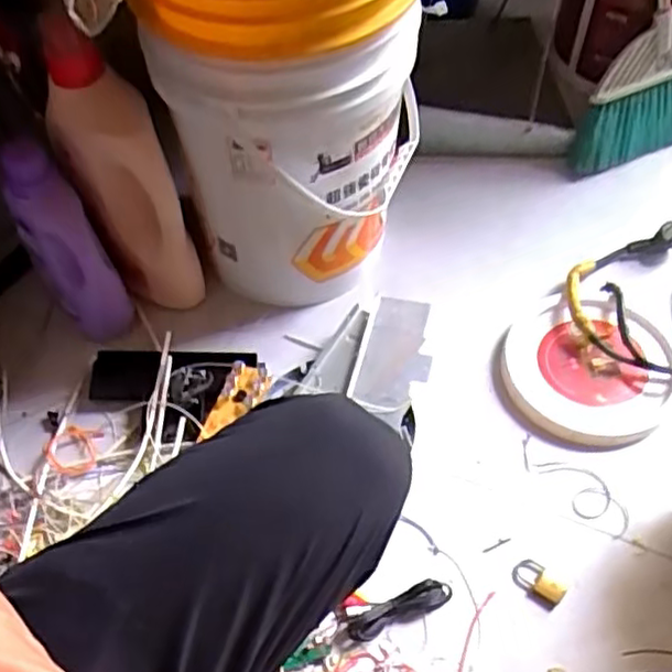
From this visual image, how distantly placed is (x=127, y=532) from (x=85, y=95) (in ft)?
1.84

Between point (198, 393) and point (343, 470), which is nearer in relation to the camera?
point (343, 470)

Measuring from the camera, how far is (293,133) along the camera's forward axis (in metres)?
0.81

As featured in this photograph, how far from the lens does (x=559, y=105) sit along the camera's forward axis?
1.17 m

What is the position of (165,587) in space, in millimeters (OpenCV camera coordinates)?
(-103, 152, 410)

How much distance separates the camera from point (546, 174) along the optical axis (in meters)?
1.22

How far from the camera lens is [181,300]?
1.04m

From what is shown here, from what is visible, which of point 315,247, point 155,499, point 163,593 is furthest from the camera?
point 315,247

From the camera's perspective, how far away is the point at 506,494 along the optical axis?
87.1 cm

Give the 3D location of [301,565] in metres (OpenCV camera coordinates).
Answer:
(-0.023, 0.148, 0.442)

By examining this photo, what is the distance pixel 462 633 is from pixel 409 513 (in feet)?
0.50

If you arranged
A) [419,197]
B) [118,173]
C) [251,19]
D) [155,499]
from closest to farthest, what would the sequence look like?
[155,499]
[251,19]
[118,173]
[419,197]

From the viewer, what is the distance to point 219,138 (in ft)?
2.72

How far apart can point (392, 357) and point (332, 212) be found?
0.20m

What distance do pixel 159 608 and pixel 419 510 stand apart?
491mm

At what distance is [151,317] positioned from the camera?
1061 mm

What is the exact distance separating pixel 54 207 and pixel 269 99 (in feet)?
0.99

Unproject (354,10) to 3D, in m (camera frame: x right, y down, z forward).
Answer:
(0.013, -0.288, 0.726)

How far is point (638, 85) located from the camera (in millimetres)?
1178

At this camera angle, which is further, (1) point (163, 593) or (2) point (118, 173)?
(2) point (118, 173)

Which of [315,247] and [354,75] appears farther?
[315,247]

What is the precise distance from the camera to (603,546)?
2.711ft

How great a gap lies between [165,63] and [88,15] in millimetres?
145
